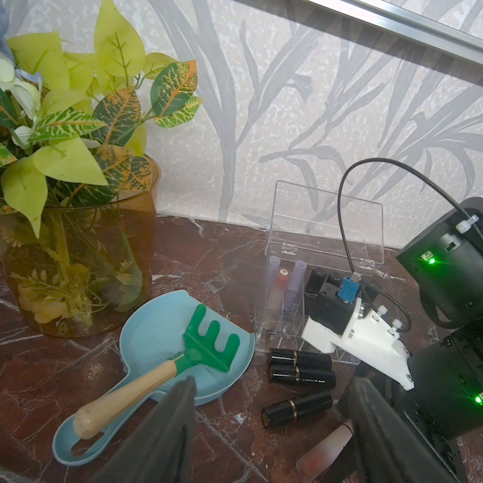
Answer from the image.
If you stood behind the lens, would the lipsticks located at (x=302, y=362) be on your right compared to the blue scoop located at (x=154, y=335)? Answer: Yes.
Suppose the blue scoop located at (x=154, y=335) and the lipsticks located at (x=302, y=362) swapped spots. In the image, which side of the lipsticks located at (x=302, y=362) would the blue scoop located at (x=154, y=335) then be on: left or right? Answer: Right.
